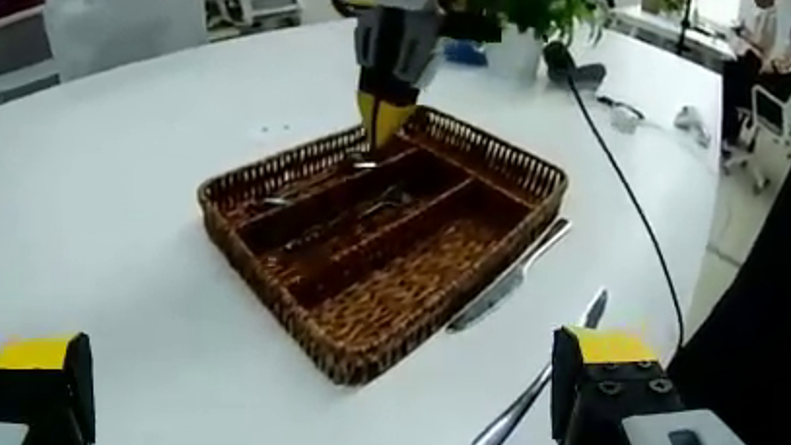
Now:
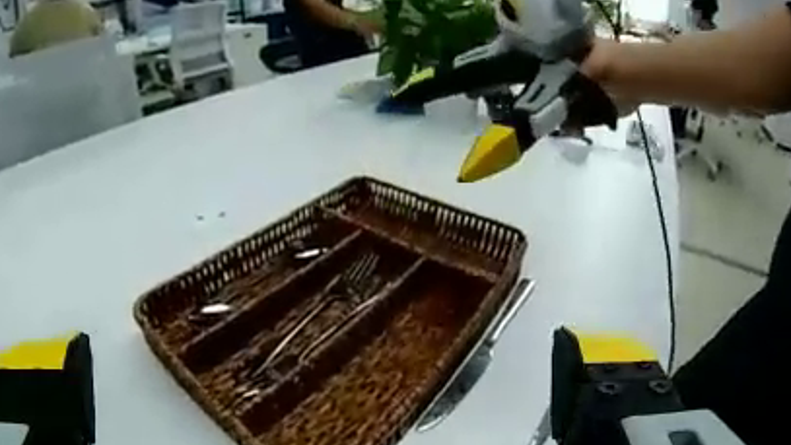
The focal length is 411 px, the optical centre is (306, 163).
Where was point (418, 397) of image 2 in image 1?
[453, 291]
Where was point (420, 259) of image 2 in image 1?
[469, 178]
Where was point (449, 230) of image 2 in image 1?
[498, 163]
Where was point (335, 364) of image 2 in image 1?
[379, 260]
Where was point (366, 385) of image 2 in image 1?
[405, 283]
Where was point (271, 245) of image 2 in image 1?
[331, 154]
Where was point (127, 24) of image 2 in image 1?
out of view
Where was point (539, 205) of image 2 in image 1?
[584, 156]
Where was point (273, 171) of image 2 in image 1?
[337, 97]
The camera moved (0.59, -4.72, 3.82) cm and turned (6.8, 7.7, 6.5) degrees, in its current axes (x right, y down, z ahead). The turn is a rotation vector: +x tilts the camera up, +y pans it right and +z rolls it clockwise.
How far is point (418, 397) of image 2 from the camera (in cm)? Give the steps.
Match in image 1: (453, 291)
Lens distortion: too large to triangulate
Estimated depth ≈ 25.8 cm
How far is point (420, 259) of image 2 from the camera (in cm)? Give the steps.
Match in image 1: (469, 178)
Lens distortion: too large to triangulate
Estimated depth ≈ 39.7 cm
